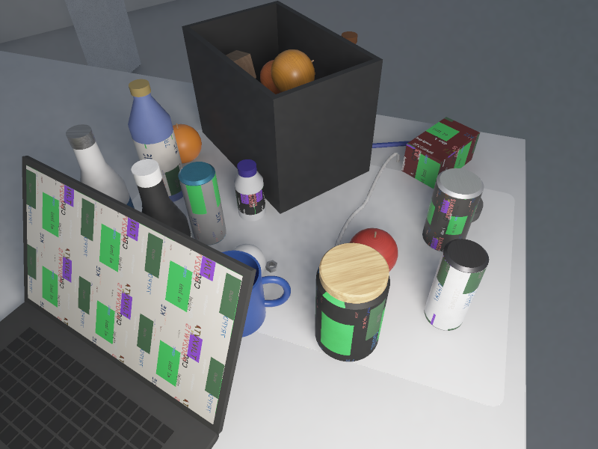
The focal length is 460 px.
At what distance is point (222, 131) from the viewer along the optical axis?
85.8 cm

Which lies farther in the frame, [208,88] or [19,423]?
[208,88]

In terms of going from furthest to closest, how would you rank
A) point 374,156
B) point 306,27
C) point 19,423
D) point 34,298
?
point 374,156, point 306,27, point 34,298, point 19,423

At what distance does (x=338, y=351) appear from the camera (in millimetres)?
576

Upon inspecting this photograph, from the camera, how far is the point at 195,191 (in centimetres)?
65.3

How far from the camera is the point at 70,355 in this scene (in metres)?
0.597

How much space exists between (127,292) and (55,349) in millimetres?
157

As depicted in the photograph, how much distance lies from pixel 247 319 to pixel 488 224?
436 mm

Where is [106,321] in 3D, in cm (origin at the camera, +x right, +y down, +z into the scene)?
(-24.0, 12.1, 57.3)

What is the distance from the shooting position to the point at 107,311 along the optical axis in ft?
1.862

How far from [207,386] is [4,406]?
256 mm

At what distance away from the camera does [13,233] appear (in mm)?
768

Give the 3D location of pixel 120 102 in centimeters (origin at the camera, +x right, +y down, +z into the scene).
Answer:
(-40.8, -28.0, 105.3)

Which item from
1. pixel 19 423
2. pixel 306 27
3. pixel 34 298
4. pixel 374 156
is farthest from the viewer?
pixel 374 156

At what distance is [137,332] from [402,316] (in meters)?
0.350

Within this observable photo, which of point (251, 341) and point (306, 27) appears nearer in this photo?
point (251, 341)

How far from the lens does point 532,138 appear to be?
2.501 m

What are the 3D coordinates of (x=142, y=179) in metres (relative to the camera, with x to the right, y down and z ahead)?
(-0.173, -0.049, 0.508)

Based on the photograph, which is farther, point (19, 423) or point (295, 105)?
point (295, 105)

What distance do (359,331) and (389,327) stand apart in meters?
0.108

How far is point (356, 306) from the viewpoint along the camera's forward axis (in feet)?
1.658

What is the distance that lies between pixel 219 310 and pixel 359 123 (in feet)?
1.413

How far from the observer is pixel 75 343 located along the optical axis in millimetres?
609
